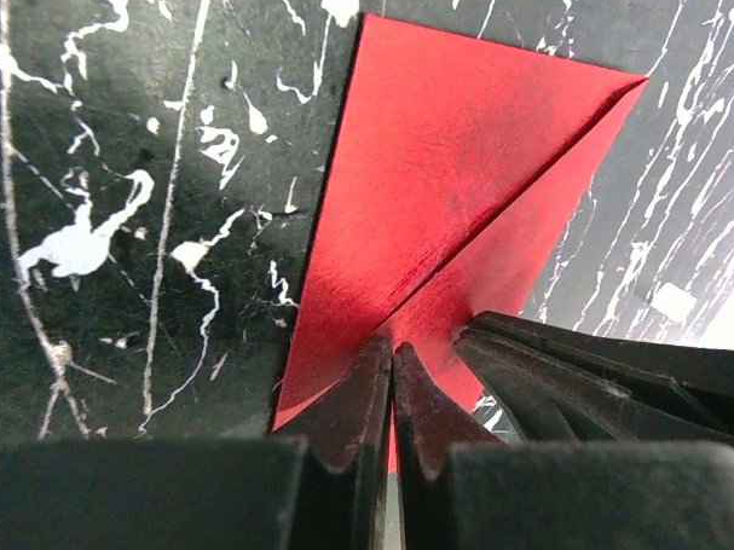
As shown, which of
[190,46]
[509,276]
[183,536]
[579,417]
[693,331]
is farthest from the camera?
[693,331]

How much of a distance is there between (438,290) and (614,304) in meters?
0.184

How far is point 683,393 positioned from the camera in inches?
5.19

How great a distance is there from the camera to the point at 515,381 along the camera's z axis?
15.9 centimetres

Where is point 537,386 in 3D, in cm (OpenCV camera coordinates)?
(5.1, 3.3, 15.2)

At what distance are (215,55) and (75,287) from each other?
42mm

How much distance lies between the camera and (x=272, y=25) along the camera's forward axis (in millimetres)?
80

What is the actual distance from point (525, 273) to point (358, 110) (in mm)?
110

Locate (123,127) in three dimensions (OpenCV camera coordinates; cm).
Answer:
(-3.4, -2.1, 7.5)

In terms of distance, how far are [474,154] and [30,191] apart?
0.091 m

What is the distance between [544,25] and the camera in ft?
0.387

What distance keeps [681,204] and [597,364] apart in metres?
0.167

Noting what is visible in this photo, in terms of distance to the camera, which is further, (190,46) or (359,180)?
(359,180)

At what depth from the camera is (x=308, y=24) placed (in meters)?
0.083

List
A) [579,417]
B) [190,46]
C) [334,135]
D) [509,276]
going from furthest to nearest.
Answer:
[509,276] > [579,417] > [334,135] > [190,46]

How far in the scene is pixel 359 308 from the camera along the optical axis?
0.437ft

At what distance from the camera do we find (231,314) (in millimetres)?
108

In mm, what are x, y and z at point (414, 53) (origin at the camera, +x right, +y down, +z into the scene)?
(9, -42, 98)

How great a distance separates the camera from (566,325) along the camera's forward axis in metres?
0.257

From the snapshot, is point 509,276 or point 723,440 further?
point 509,276

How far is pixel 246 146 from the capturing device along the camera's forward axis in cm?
8.8

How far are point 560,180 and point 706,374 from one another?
69 millimetres
